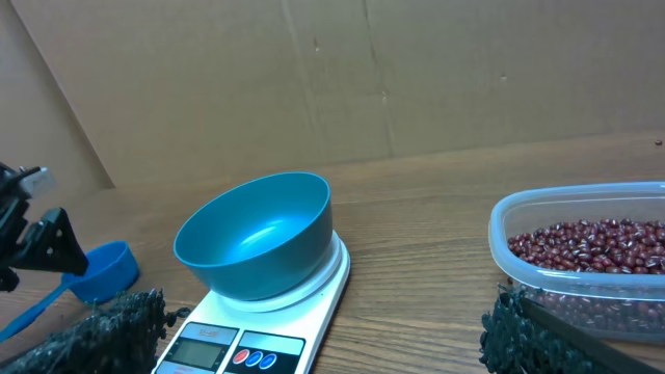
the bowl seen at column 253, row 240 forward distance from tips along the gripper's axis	11.0 in
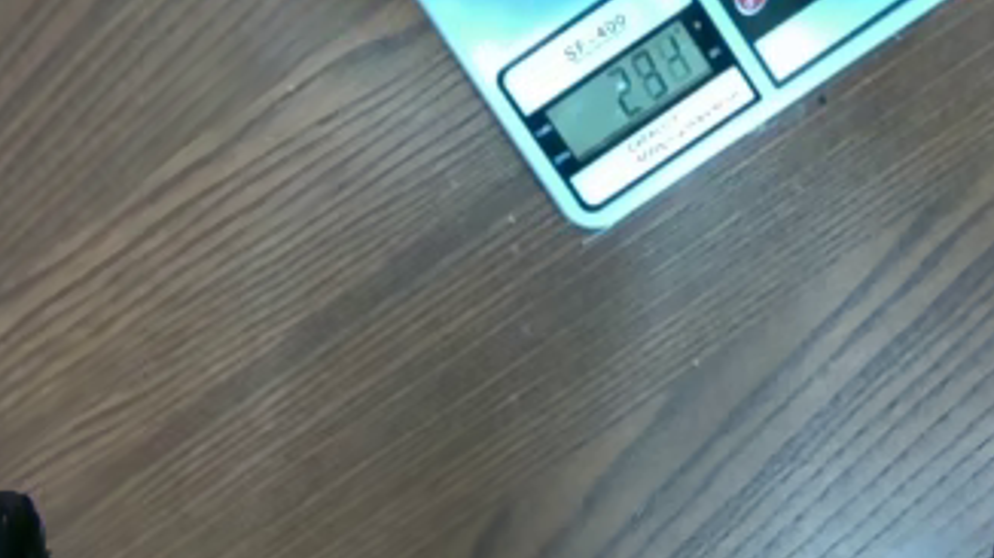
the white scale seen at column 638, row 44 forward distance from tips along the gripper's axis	9.4 in
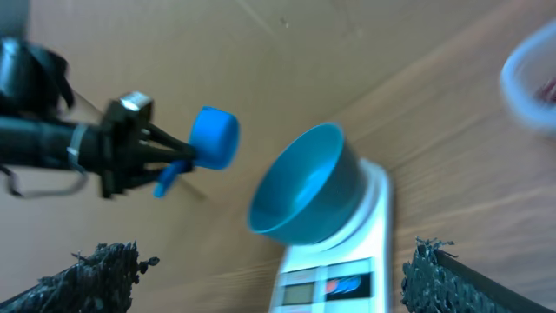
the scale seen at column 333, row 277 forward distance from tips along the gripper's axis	5.9 in
